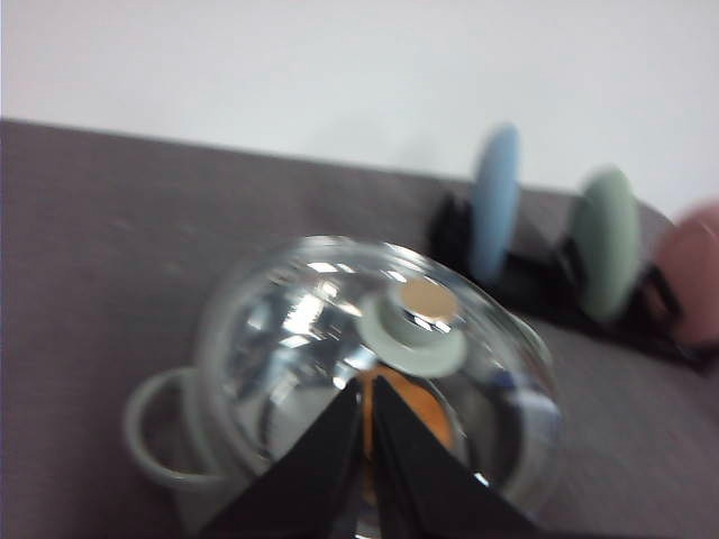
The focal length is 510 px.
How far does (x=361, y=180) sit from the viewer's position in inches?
32.48

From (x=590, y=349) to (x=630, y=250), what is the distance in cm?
14.2

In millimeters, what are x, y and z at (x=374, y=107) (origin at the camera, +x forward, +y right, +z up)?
(805, 1, 255)

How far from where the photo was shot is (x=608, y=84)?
0.910 meters

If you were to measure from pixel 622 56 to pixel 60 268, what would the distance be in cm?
89.8

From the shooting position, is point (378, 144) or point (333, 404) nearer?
point (333, 404)

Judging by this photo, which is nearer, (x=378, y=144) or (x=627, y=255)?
(x=627, y=255)

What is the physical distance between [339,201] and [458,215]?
17.8 centimetres

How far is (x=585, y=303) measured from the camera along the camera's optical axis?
2.183 feet

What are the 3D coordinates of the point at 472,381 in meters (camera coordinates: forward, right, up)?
(0.427, 0.082, -0.094)

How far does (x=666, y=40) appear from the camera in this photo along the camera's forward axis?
877 mm

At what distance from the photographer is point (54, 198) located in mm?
570

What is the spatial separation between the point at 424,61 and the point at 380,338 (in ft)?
1.961

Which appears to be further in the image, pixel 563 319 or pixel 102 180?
pixel 563 319

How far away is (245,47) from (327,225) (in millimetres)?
260

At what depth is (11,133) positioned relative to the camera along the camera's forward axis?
25.04 inches

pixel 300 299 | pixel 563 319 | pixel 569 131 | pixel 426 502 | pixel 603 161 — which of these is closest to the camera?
pixel 426 502

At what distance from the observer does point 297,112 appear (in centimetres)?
77.0

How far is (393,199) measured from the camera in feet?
2.659

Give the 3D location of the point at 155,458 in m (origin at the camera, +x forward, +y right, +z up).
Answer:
(0.384, -0.163, -0.142)

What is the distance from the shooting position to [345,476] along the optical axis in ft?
0.277

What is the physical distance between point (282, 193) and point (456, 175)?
0.375 m

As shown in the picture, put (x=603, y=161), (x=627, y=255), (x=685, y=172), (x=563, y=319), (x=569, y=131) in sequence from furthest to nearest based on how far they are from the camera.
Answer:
1. (x=685, y=172)
2. (x=603, y=161)
3. (x=569, y=131)
4. (x=563, y=319)
5. (x=627, y=255)
